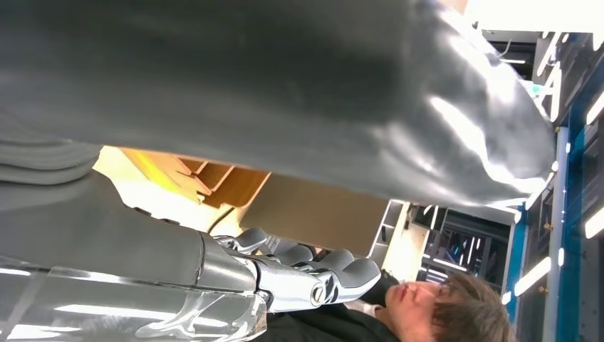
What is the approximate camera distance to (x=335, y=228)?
41.0 centimetres

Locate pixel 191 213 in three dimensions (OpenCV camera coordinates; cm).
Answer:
(-15.8, 5.6, 44.4)

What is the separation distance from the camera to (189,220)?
1.452 ft

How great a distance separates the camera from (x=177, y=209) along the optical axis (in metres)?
0.42

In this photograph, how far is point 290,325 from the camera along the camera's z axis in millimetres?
580

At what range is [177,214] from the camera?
0.42 metres

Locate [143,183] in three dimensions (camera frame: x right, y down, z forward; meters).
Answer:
(-0.186, 0.010, 0.361)

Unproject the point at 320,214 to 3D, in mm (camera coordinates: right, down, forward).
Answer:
(27, 56, 442)

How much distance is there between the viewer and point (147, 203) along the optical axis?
373 millimetres

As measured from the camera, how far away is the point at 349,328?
550 mm

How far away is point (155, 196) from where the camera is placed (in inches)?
15.02

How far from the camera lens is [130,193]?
35.0 cm
